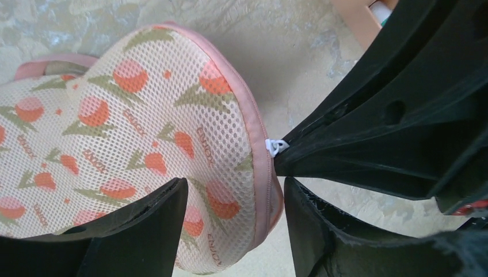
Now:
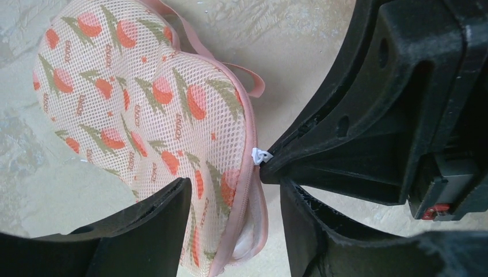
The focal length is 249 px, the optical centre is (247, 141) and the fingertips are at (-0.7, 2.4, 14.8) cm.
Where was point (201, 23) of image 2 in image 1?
[165, 12]
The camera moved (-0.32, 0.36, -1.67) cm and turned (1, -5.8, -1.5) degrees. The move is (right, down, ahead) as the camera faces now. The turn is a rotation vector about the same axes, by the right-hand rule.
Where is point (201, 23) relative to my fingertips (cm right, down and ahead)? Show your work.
Same point in image 1: (165, 12)
Lens distortion: small
Corrected for the turn = (165, 12) rotated by (-1, 5.8, 1.5) degrees = (196, 19)
Shift in x = 196 - 201 = -5 px, too small to triangulate
Depth ≈ 28.6 cm
Right of the camera = (x - centre x) · depth / focal length = (201 - 247) · 28.6 / 249 = -5.3 cm
Down from the camera = (y - centre y) · depth / focal length = (23 - 141) · 28.6 / 249 = -13.6 cm
From the fingertips = (right, down, depth) - fingertips = (-5.3, -13.6, 28.6) - (-0.7, 2.4, 14.8) = (-4.6, -16.0, 13.8) cm
Between the fingers? no
